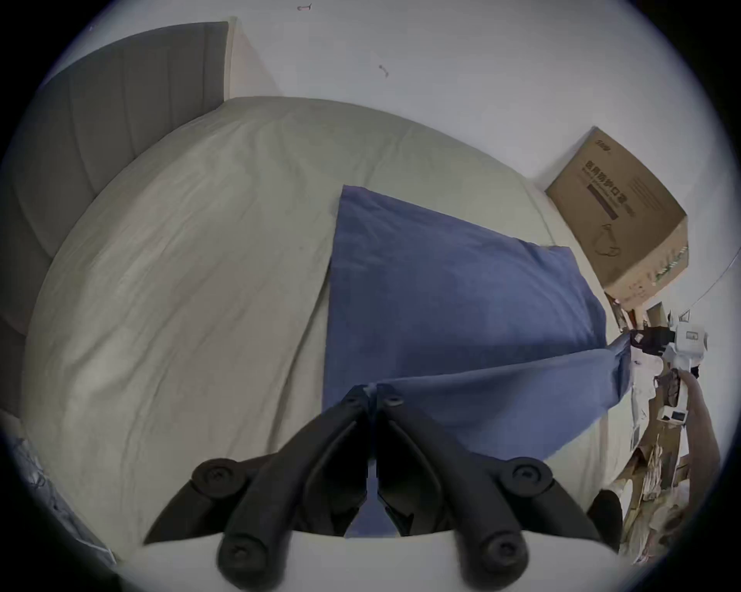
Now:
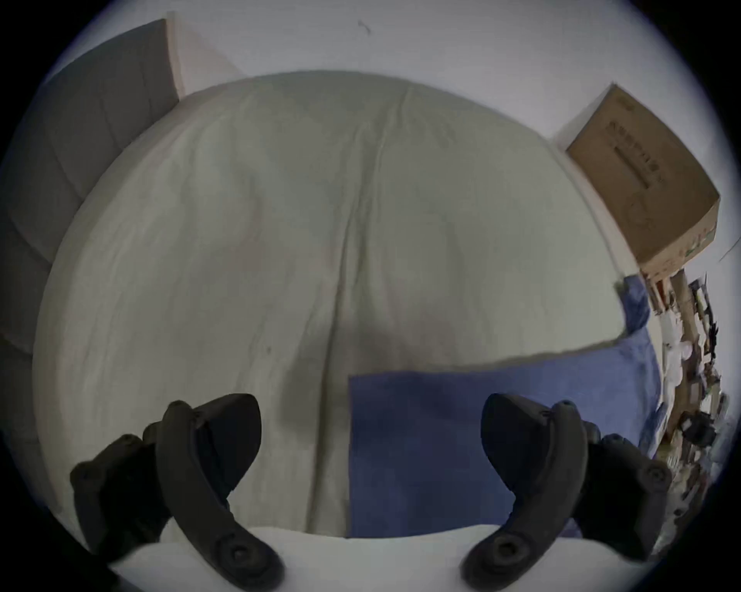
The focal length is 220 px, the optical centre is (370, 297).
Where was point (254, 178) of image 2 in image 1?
[299, 168]
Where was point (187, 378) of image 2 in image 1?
[248, 243]
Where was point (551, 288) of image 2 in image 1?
[471, 252]
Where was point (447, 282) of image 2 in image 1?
[396, 230]
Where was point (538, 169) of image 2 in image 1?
[495, 195]
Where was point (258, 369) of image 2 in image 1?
[293, 242]
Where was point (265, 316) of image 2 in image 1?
[301, 224]
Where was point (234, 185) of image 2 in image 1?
[287, 169]
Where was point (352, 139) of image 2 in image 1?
[359, 159]
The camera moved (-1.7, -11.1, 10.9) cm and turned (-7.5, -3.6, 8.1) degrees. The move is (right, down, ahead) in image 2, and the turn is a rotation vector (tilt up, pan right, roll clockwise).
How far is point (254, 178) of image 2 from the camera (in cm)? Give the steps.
Same point in image 1: (299, 168)
Lens distortion: too large to triangulate
Estimated depth ≈ 15.9 cm
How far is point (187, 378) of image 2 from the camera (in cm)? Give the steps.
Same point in image 1: (248, 243)
Lens distortion: too large to triangulate
Estimated depth ≈ 9.2 cm
